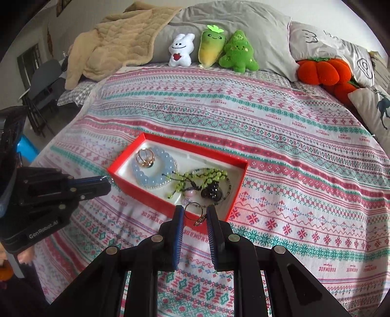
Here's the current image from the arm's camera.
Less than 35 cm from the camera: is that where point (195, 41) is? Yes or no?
no
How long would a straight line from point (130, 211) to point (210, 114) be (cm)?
26.4 cm
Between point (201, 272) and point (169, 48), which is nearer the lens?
point (201, 272)
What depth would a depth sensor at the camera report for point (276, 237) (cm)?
16.9 cm
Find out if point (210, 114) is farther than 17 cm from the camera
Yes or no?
yes
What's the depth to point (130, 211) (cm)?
21.4 cm
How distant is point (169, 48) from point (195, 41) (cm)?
12.8 cm
